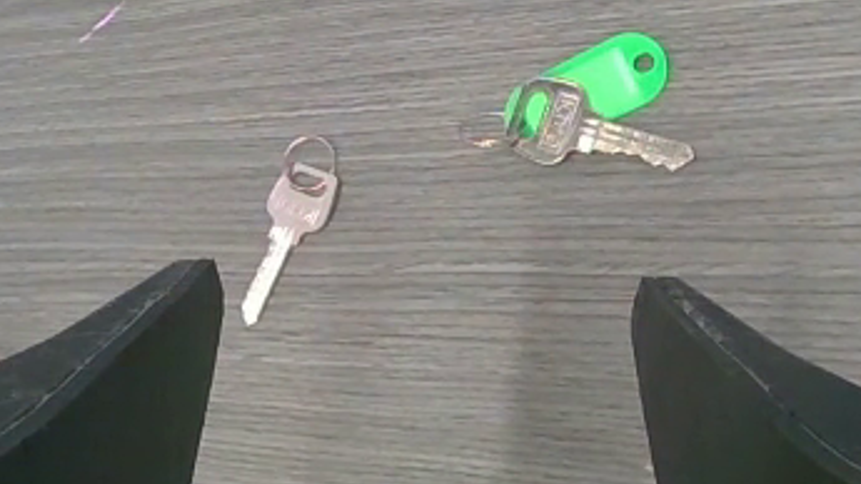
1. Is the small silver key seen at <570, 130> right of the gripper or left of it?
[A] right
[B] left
[A]
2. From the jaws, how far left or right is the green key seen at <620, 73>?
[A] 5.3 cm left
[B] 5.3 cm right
[B]
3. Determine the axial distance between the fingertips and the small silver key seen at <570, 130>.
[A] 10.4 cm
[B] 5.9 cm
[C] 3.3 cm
[A]
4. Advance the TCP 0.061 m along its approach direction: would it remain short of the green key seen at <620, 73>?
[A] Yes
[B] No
[A]
